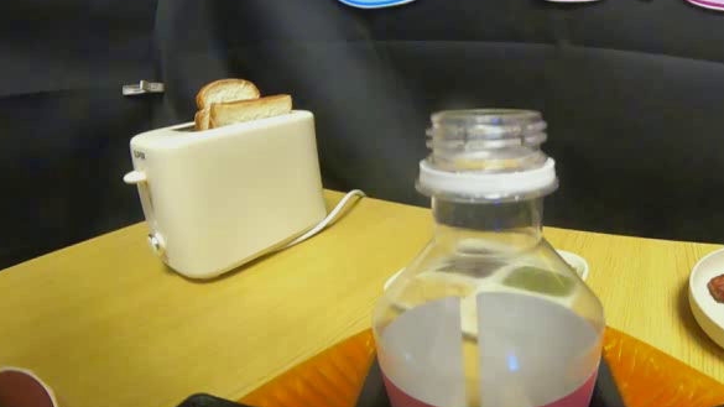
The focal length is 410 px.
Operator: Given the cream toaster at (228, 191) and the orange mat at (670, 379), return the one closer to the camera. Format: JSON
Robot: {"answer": "orange mat"}
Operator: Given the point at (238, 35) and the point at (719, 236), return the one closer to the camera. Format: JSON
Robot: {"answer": "point at (719, 236)"}
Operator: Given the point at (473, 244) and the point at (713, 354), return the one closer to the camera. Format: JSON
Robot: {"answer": "point at (473, 244)"}
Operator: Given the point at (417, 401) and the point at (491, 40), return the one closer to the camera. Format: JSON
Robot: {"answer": "point at (417, 401)"}
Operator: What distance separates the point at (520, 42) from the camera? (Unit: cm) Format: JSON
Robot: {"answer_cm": 47.3}
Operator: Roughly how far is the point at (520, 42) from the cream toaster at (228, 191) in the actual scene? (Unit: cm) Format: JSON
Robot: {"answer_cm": 42.2}
